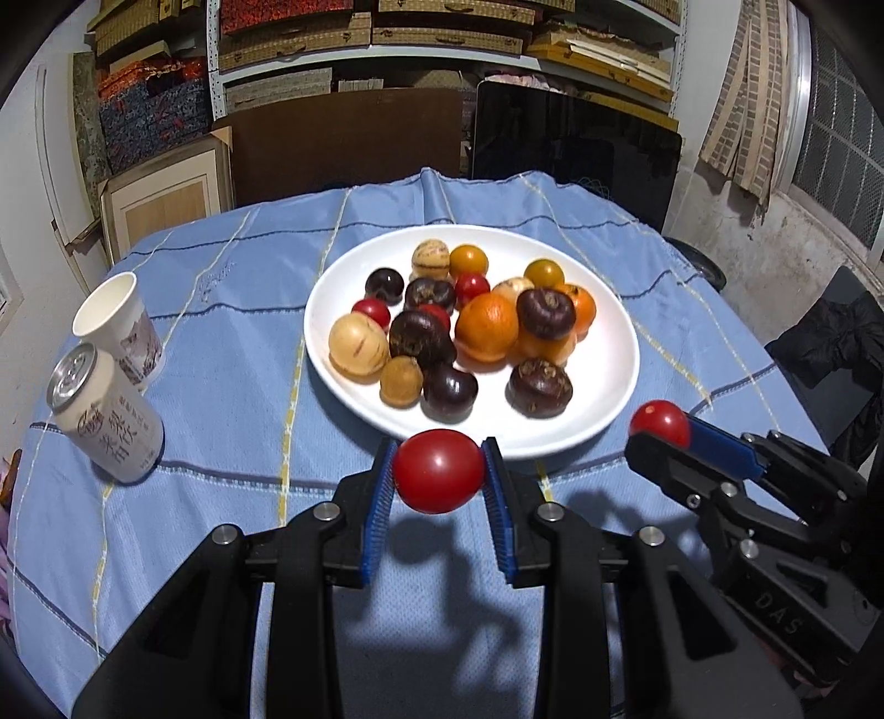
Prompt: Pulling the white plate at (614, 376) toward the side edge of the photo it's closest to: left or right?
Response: right

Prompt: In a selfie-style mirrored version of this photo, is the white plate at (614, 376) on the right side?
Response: no

